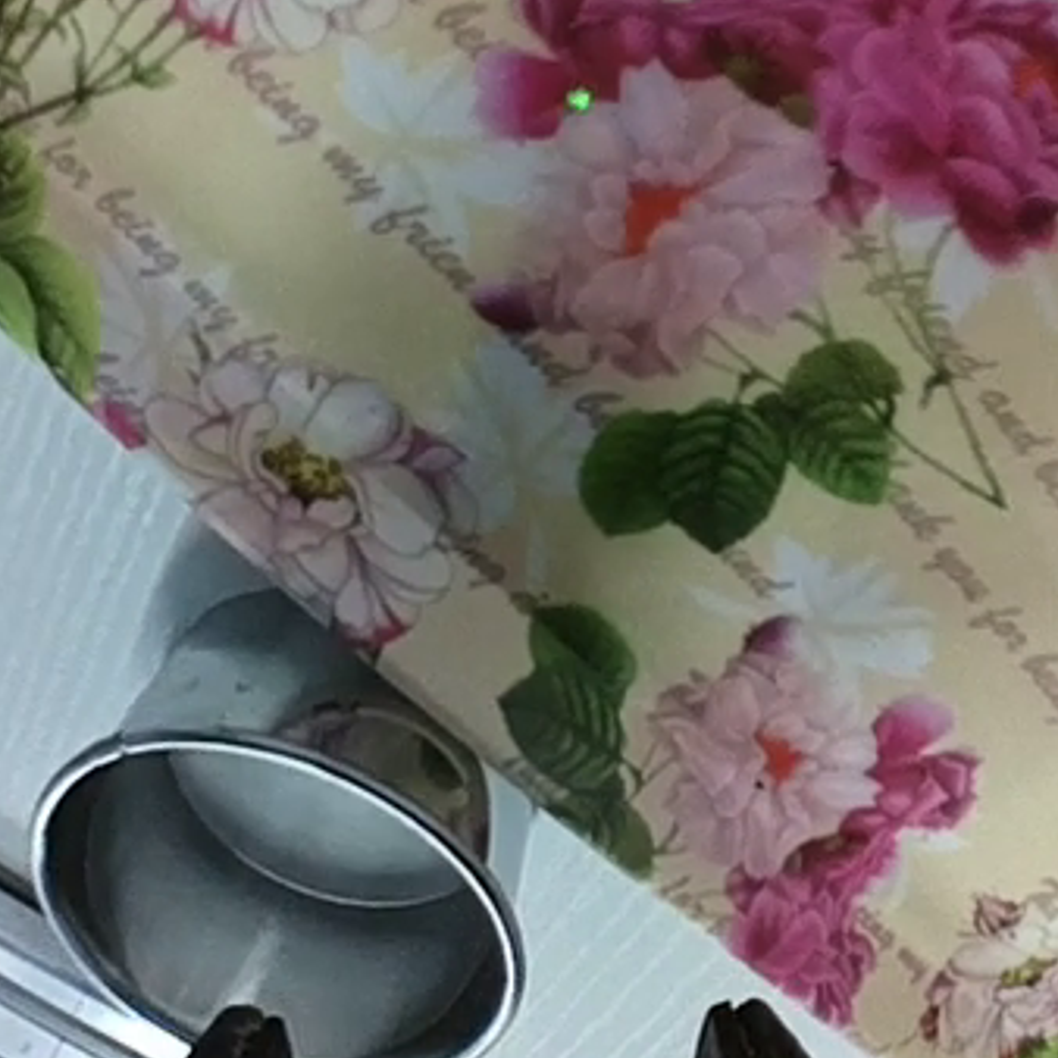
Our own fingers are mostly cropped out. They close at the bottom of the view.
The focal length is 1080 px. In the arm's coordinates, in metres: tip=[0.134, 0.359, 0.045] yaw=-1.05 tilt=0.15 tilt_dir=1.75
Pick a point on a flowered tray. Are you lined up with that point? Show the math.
Flowered tray: at (827, 267)
Spot straight below the gripper: (562, 815)
Error right in the picture ≈ 0.026 m
Error up in the picture ≈ 0.063 m
Picture right, in the arm's axes = (cos(yaw), sin(yaw)) = (cos(-1.05), sin(-1.05)) = (0.498, -0.867)
Picture up, in the arm's axes = (-sin(yaw), cos(yaw)) = (0.867, 0.498)
Move = error right × picture right + error up × picture up = 0.026 × (0.498, -0.867) + 0.063 × (0.867, 0.498) = (0.068, 0.009) m
Goal = tip + move = (0.134, 0.359) + (0.068, 0.009) = (0.202, 0.368) m
Distance to move = √(0.068² + 0.009²) = 0.069 m
Lined up (within 0.02 m)? 0.069 ≥ 0.02, so no
